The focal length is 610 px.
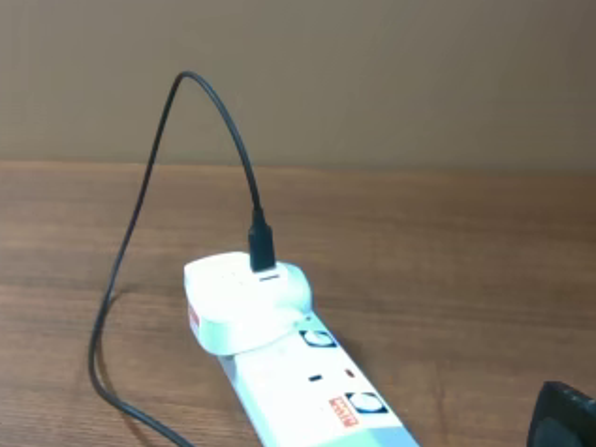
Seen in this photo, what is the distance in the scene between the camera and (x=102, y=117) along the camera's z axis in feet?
2.045

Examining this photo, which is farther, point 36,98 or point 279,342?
point 36,98

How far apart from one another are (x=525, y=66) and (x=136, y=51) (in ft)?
1.234

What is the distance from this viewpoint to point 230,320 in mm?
337

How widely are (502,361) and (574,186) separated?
0.947ft

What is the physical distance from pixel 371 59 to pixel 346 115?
0.202 ft

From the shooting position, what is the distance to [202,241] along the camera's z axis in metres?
0.503

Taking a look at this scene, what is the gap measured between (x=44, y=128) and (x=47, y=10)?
0.128 metres

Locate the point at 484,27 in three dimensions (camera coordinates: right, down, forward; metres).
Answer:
(0.171, -0.183, 0.574)

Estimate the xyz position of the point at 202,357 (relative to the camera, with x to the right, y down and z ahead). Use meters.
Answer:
(-0.060, 0.083, 0.380)

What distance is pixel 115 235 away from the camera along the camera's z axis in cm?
50.8

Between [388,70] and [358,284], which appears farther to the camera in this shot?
[388,70]

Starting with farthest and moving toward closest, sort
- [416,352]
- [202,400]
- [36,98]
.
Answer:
1. [36,98]
2. [416,352]
3. [202,400]

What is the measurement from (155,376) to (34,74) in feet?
1.277

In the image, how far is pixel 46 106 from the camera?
0.618 metres

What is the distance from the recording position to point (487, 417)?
1.140ft

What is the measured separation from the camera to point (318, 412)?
1.021 ft

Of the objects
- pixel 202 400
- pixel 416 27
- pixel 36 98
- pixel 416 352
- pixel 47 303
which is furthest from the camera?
pixel 36 98

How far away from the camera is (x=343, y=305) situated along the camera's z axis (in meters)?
0.433

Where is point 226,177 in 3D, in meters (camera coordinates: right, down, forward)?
(-0.073, -0.047, 0.612)

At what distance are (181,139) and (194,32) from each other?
0.379 feet

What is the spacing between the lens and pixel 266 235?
0.367 meters

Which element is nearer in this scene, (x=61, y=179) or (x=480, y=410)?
(x=480, y=410)
